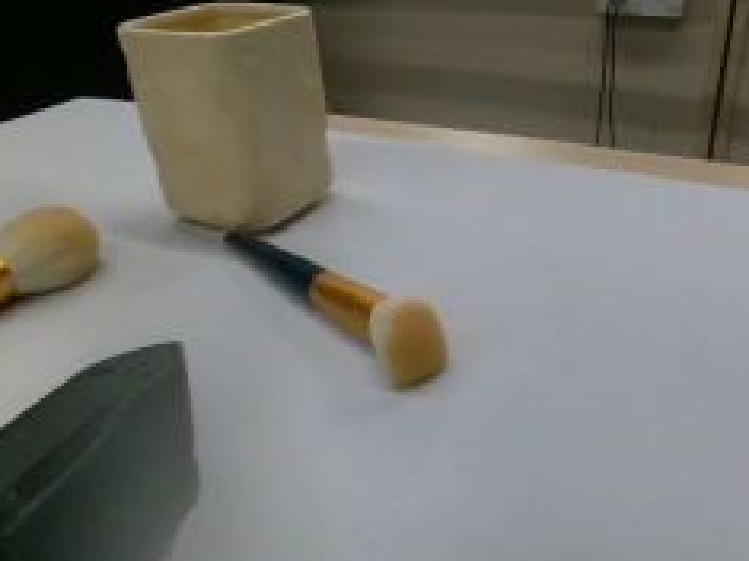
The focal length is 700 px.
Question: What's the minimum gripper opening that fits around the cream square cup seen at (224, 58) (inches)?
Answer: Probably around 4 in.

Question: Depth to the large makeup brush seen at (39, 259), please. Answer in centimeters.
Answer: 33 cm or so.

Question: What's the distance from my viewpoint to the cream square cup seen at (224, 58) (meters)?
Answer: 0.33 m or so.

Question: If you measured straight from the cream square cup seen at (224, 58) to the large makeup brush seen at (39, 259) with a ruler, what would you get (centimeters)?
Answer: Estimated: 13 cm.

